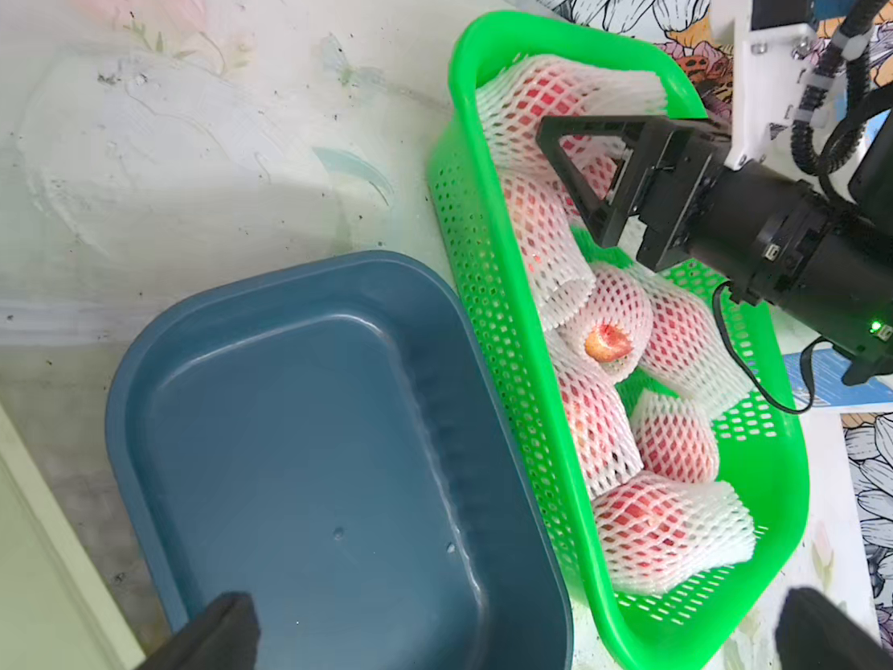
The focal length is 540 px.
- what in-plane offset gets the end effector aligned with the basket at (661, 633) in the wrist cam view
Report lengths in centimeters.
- 7.8 centimetres right and 20.0 centimetres down
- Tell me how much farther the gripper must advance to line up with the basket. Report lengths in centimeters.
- 13.6 centimetres
